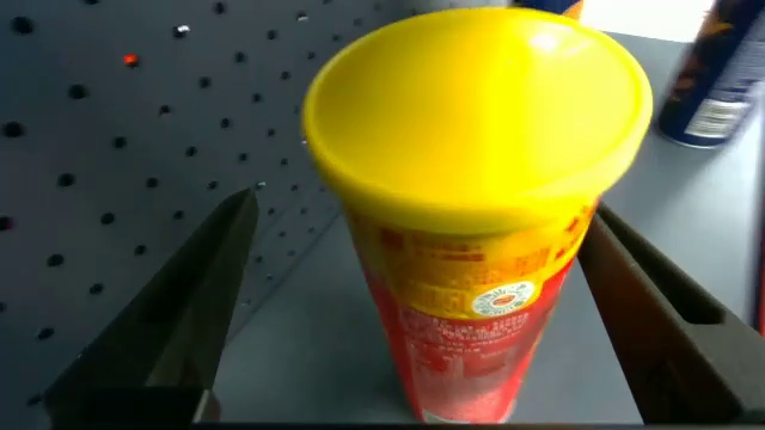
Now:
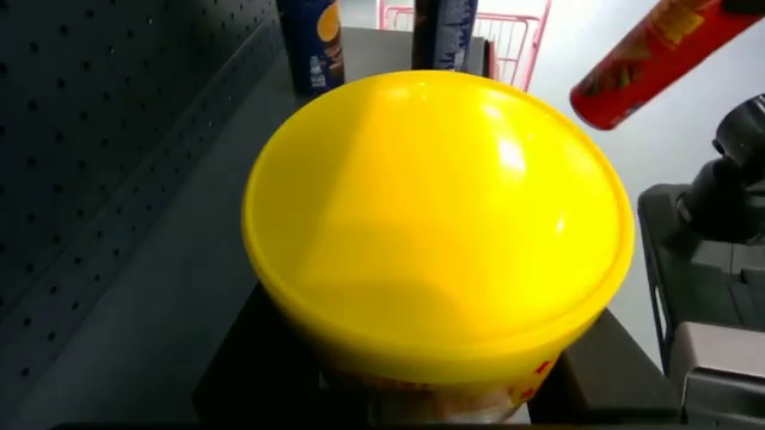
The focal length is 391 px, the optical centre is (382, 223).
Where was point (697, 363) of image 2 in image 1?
out of view
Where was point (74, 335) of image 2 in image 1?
[237, 329]
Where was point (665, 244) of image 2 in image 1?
out of view
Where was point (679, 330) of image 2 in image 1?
out of view
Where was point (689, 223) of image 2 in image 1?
out of view
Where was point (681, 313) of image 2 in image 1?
out of view
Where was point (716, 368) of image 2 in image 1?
out of view
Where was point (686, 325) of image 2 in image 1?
out of view
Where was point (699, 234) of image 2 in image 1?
out of view
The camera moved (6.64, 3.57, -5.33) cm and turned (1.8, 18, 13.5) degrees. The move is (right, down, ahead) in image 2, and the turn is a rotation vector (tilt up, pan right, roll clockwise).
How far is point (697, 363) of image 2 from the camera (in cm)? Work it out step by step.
Same point in image 1: out of view, so can't triangulate
Estimated depth ≈ 37.8 cm
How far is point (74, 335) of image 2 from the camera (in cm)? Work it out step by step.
Same point in image 1: (237, 329)
Lens distortion: small
With the camera's turn undone = (237, 329) rotated by (-1.8, -18, -13.5) degrees = (111, 416)
Disparity in y = 416 − 335 = 81 px
Pixels from centre = 416 − 223 = 193 px
Depth = (focal length × move down − pixels from centre × move ahead) / disparity = (391 × 3.57 − 193 × (-5.33)) / 81 = (1395.87 − (-1028.69)) / 81 = 2424.56 / 81 = 29.9 cm
